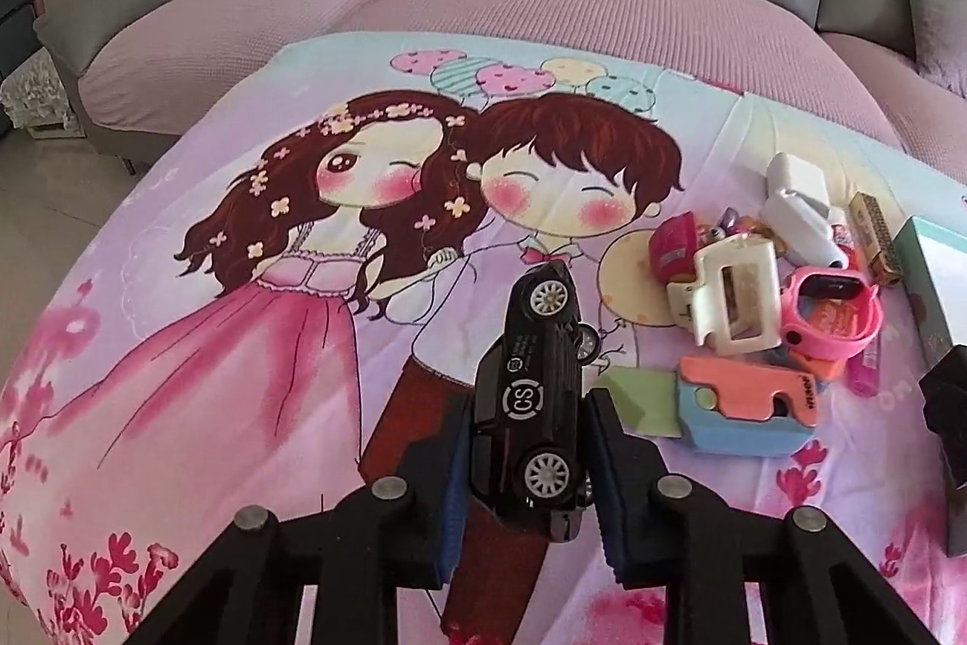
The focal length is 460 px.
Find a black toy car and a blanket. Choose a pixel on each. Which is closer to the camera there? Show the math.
Black toy car: at (538, 407), depth ≈ 9.8 cm
Blanket: at (193, 370), depth ≈ 17.6 cm
Comparison: 9.8 < 17.6
Answer: black toy car
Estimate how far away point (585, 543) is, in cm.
15.2
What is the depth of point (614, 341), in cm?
20.9
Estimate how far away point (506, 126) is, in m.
0.295
